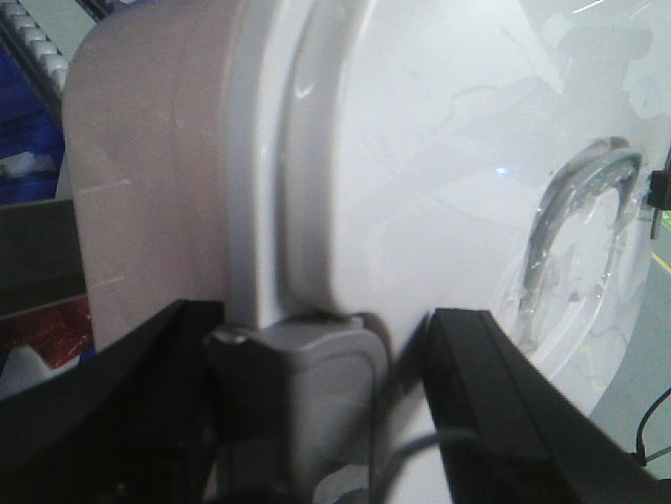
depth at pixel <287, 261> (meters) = 0.093
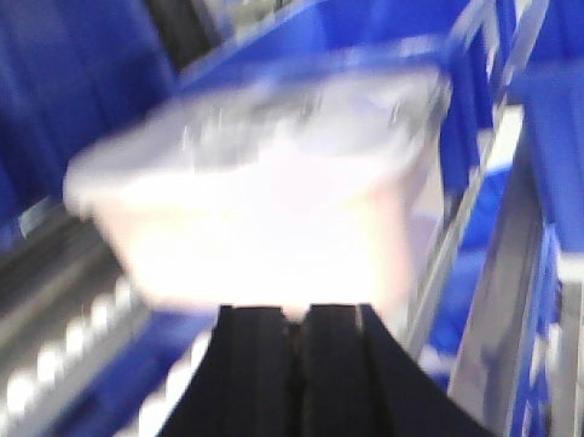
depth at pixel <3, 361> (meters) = 0.611
